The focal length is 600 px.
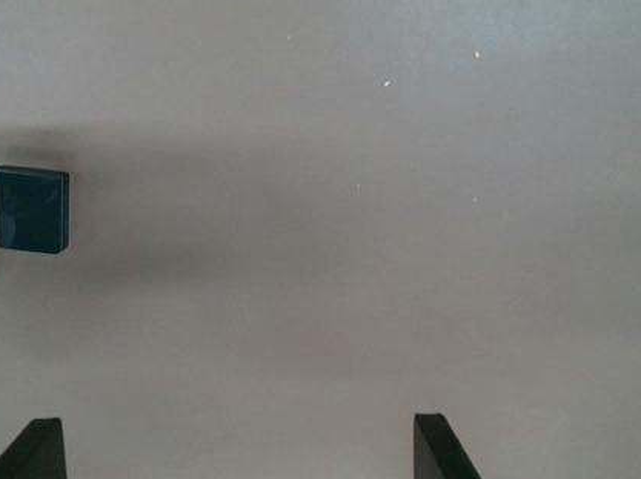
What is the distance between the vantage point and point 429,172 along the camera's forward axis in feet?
1.847

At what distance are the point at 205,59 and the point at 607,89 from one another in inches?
14.30

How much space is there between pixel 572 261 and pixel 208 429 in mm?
411

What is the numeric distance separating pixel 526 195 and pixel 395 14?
206 millimetres

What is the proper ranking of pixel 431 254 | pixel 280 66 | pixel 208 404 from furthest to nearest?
pixel 208 404 → pixel 431 254 → pixel 280 66

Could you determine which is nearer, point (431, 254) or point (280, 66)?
point (280, 66)

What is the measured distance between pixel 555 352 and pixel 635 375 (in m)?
0.082

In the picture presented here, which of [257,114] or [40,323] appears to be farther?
[40,323]

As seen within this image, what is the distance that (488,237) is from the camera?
578 mm

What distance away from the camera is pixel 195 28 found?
0.531m

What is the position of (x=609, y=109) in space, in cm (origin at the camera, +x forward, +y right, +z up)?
(54.3, 25.8, 11.7)

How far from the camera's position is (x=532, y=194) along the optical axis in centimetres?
56.6

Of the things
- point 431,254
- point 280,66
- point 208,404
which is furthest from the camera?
point 208,404

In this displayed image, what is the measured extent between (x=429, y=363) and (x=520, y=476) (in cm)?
16.3

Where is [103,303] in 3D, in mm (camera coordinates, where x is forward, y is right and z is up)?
(611, -227, -67)

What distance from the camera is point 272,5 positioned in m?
0.524

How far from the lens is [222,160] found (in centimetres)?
56.5

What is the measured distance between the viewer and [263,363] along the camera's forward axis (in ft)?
2.045

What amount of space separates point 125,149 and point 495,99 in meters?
0.351

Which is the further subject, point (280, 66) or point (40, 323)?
point (40, 323)

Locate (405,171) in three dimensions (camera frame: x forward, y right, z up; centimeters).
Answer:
(56.3, 7.9, 6.5)

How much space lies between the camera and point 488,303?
0.597m

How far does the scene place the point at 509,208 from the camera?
22.45 inches
